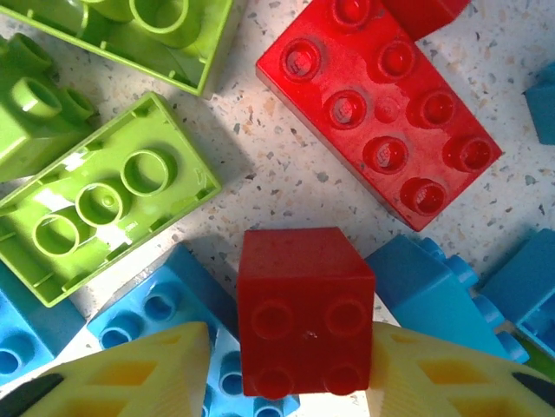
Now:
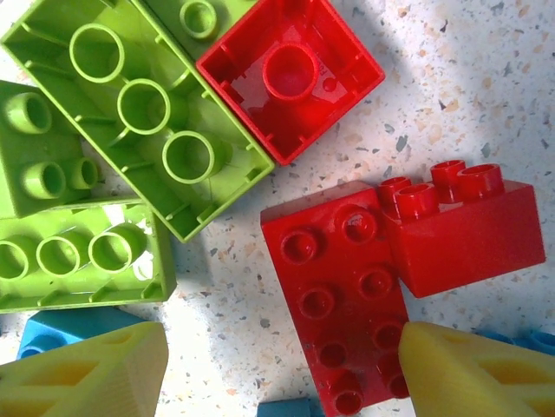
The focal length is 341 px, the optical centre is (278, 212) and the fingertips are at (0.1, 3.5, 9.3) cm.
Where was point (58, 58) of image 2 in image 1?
out of view
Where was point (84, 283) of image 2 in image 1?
[137, 226]
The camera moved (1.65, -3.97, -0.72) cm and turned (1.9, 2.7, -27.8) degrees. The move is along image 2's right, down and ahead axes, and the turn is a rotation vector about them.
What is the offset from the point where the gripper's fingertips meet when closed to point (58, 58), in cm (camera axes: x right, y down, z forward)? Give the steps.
In image 1: out of view, so can't triangulate
Depth by eye ≈ 9.0 cm
Right of the camera = (x - centre x) · depth / focal length = (58 - 278) · 9.0 / 341 = -5.8 cm
Down from the camera = (y - centre y) · depth / focal length = (58 - 212) · 9.0 / 341 = -4.1 cm
From the fingertips = (right, down, depth) - fingertips = (-5.8, -4.1, 9.0) - (0.1, 3.5, 9.3) = (-5.9, -7.6, -0.3) cm
Would closing now pinch that exact spot? no
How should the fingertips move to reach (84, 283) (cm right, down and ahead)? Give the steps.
In image 1: (137, 226)
Lens distortion: small
Corrected for the turn = (137, 226) rotated by (-1.9, -2.7, 27.8) degrees = (126, 165)
Parallax in y = 165 - 283 = -118 px
Pixels from centre = 165 - 212 = -47 px
Depth = (focal length · move down - pixels from centre · move ahead) / parallax = (341 · (-3.97) - (-47) · (-0.72)) / (-118) = (-1353.77 - 33.84) / (-118) = -1387.61 / (-118) = 11.8 cm
Right of the camera = (x - centre x) · depth / focal length = (84 - 278) · 11.8 / 341 = -6.7 cm
Down from the camera = (y - centre y) · depth / focal length = (283 - 212) · 11.8 / 341 = 2.5 cm
From the fingertips = (right, down, depth) - fingertips = (-6.7, 2.5, 11.8) - (0.1, 3.5, 9.3) = (-6.8, -1.0, 2.5) cm
Would closing now pinch that exact spot? no
